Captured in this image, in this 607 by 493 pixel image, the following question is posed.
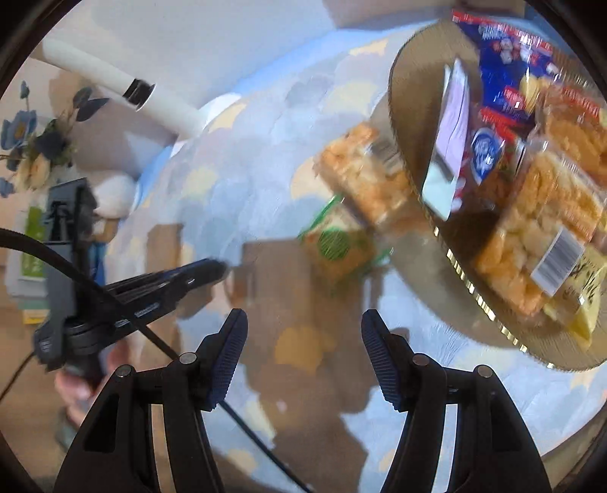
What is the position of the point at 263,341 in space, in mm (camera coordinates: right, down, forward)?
(-33, 77, 198)

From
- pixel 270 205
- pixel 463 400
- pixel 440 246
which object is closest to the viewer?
pixel 463 400

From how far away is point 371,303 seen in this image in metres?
0.162

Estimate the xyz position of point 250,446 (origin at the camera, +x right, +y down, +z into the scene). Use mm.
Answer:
(-55, 213, 192)

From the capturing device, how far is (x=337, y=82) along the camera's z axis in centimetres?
18.9

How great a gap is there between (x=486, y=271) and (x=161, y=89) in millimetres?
358

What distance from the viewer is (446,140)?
0.095 meters

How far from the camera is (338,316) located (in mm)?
172

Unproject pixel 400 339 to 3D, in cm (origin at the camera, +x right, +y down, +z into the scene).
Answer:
(4.1, 3.5, 8.6)

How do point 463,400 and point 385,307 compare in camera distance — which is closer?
point 463,400

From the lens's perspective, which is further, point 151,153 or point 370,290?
point 151,153

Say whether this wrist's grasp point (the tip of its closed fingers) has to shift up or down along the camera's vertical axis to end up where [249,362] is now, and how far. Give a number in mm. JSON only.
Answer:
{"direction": "down", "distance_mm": 66}

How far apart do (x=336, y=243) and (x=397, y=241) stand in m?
0.044

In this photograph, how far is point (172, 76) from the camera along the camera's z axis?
22.6 centimetres

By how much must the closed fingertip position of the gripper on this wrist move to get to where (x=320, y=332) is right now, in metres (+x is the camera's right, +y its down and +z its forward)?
(0.015, 0.024, 0.047)

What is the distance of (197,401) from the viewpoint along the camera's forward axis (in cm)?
6.1

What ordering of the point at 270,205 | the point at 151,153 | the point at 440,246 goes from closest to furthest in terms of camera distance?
1. the point at 440,246
2. the point at 270,205
3. the point at 151,153

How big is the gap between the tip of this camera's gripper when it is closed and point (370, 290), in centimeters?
6.1

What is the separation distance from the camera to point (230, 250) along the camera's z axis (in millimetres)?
225

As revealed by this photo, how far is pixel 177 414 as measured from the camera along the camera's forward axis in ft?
0.158

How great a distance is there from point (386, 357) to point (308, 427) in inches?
5.89

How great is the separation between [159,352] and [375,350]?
31.4 centimetres

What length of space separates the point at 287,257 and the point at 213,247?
9.1 centimetres

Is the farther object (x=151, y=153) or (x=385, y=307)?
(x=151, y=153)

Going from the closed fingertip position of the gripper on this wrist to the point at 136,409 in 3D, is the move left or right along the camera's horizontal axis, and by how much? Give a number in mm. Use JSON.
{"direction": "left", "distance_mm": 55}

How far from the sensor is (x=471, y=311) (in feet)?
0.415

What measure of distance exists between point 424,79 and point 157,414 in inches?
21.42
